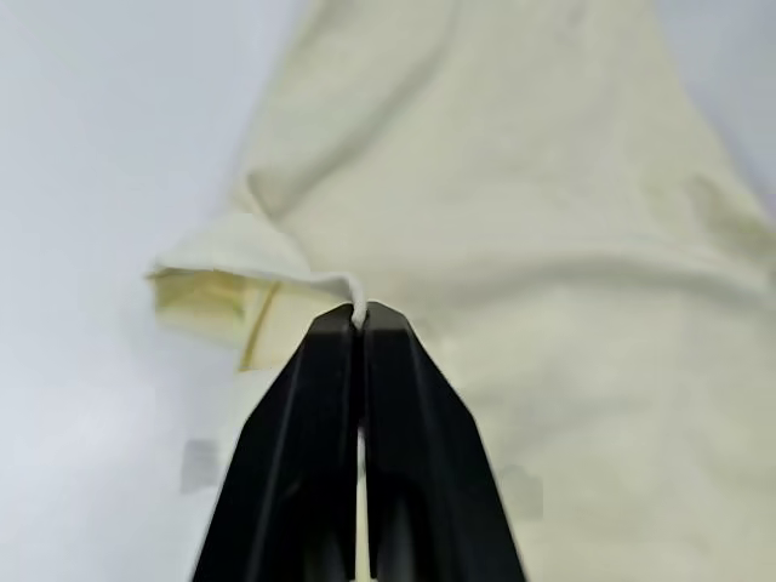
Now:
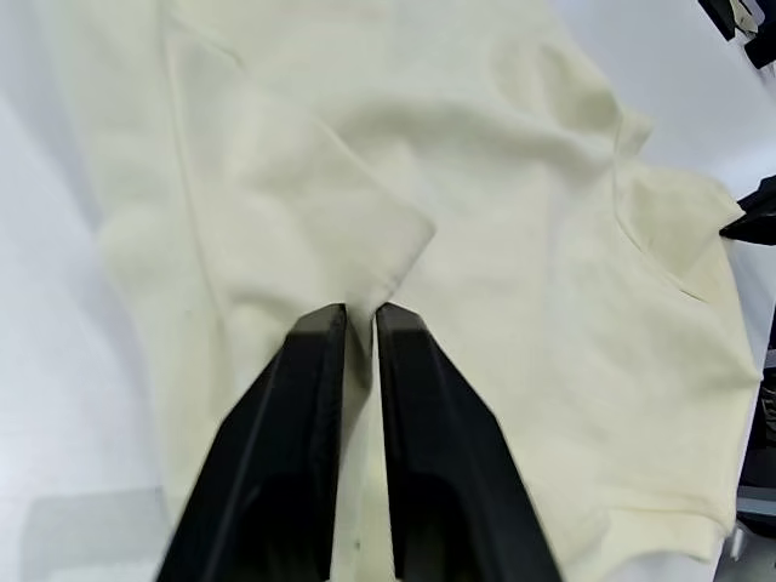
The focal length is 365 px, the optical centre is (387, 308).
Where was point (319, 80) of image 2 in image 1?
[492, 223]
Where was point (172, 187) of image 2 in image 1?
hidden
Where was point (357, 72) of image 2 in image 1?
[520, 208]
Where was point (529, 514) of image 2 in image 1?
on the gripper
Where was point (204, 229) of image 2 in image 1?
hidden
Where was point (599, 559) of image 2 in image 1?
out of view
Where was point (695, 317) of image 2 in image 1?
out of view
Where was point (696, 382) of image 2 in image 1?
out of view
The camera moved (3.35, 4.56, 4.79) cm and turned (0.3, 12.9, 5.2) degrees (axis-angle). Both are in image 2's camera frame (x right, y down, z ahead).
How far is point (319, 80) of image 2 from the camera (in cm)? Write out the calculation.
In image 1: (492, 223)
Lens distortion: small
With the camera's turn undone = (492, 223) rotated by (-0.3, -12.9, -5.2) degrees = (399, 223)
Parallax in y = 223 - 80 = 143 px
Pixels from centre = 223 - 308 = -85 px
Depth = (focal length × move down - pixels from centre × move ahead) / parallax = (365 × 4.56 - (-85) × 4.79) / 143 = (1664.4 - (-407.15)) / 143 = 2071.55 / 143 = 14.5 cm
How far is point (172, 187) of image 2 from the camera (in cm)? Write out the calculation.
In image 1: hidden, so can't triangulate
Depth by eye ≈ 10.8 cm
